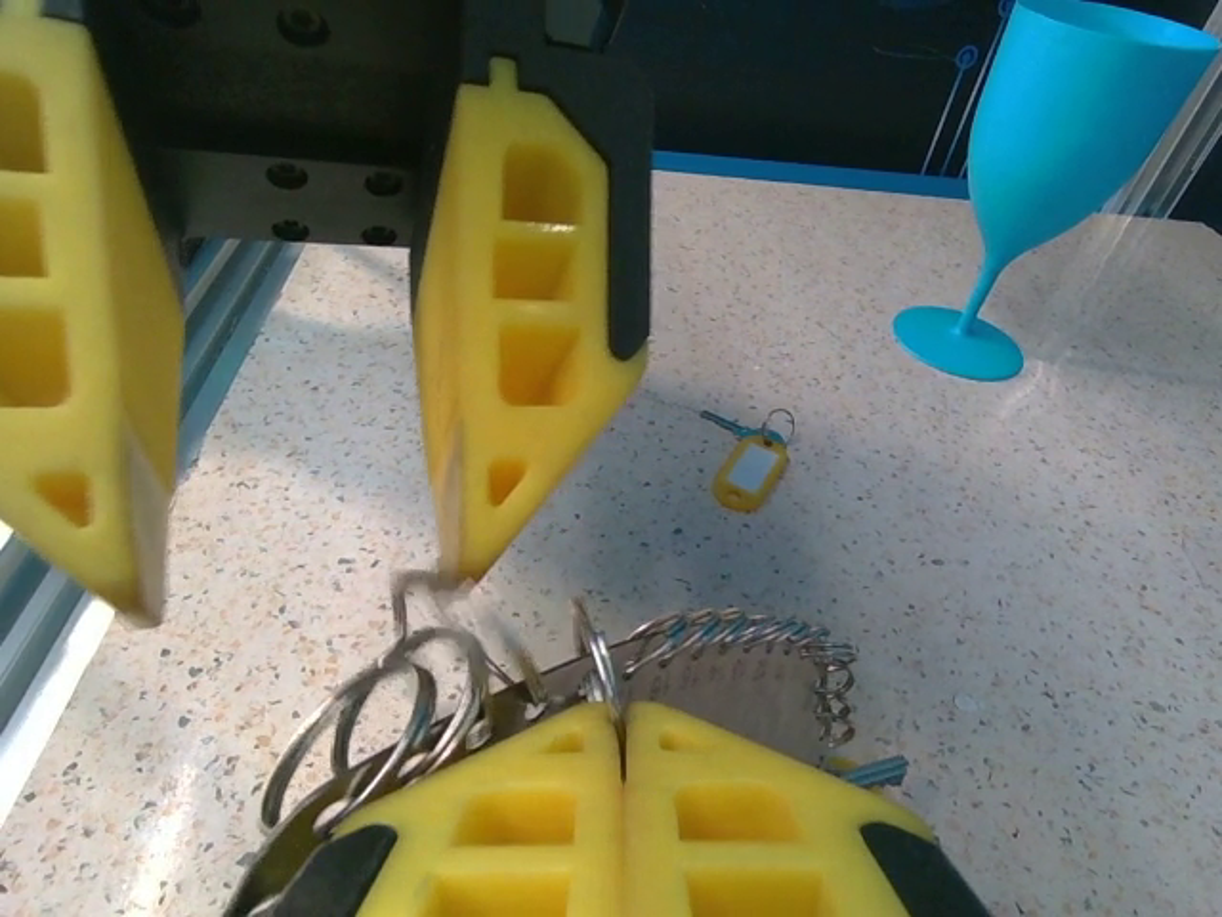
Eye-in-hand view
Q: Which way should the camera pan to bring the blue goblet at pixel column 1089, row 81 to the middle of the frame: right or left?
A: right
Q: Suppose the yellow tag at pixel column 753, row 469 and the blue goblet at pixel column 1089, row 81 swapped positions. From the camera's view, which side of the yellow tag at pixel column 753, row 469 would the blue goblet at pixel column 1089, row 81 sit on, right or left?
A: left
